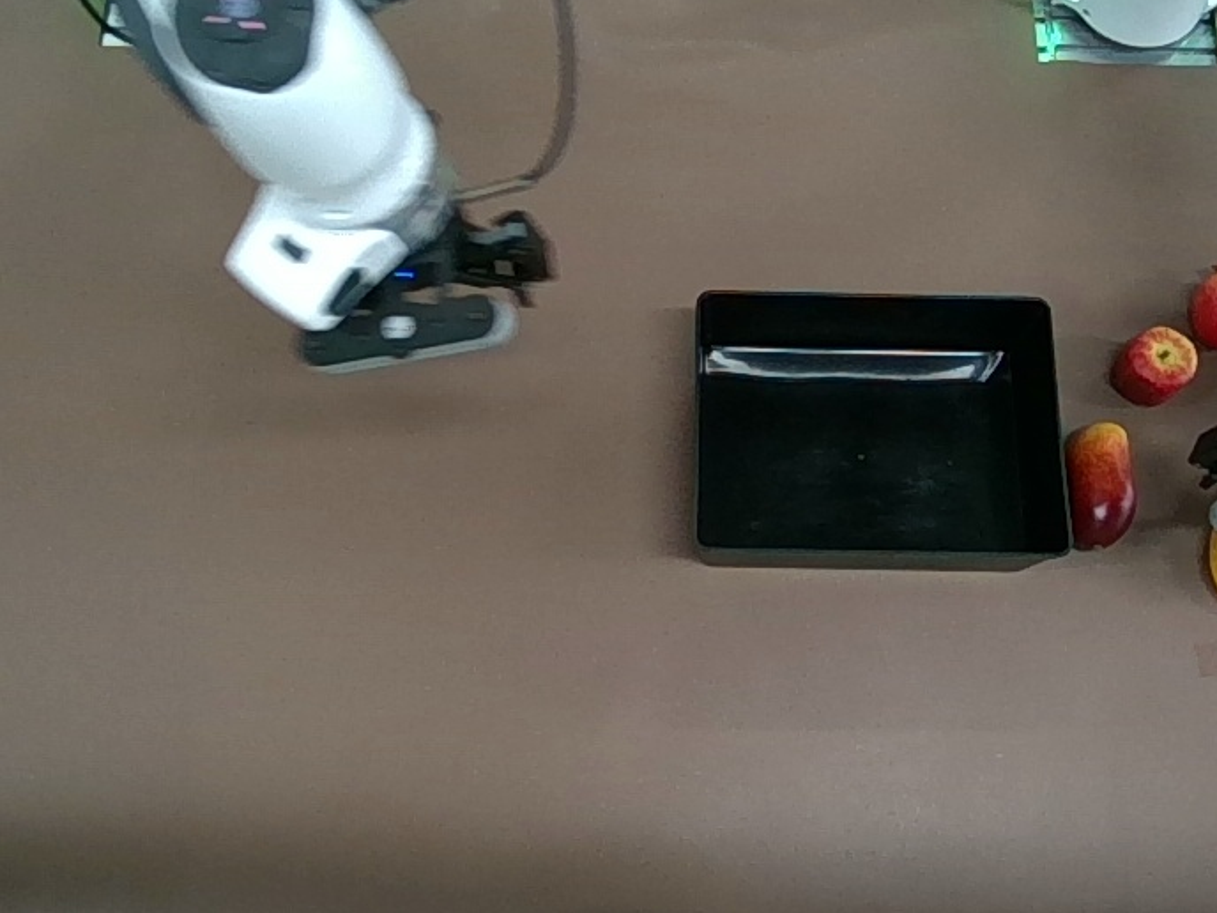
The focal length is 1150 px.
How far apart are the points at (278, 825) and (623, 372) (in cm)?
51.6
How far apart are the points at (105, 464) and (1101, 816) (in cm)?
96.8
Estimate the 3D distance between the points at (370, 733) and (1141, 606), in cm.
70.9
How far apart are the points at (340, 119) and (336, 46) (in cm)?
3.3
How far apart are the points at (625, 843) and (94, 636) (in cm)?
51.7
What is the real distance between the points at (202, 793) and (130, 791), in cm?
6.5
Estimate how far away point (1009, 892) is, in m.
0.983
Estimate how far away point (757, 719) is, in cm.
102.9
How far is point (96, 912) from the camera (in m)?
0.975
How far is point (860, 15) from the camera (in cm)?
126.5
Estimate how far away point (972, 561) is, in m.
1.076
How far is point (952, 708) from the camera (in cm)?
103.0
